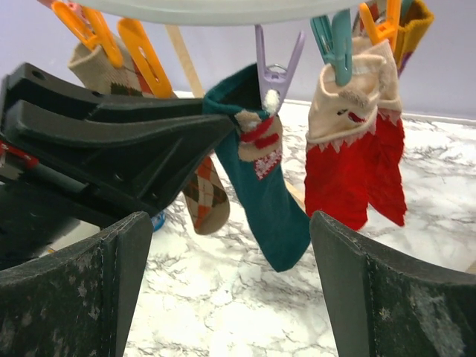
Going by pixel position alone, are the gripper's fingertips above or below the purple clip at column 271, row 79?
Below
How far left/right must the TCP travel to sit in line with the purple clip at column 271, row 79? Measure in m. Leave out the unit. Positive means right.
0.028
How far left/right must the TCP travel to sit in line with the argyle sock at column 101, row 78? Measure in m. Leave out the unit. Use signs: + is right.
-0.110
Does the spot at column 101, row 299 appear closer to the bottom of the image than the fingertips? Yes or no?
Yes
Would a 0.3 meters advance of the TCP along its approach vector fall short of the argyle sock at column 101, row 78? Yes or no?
No
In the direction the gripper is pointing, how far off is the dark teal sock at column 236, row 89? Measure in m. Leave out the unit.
0.102
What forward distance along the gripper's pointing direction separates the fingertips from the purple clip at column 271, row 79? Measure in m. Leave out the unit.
0.099
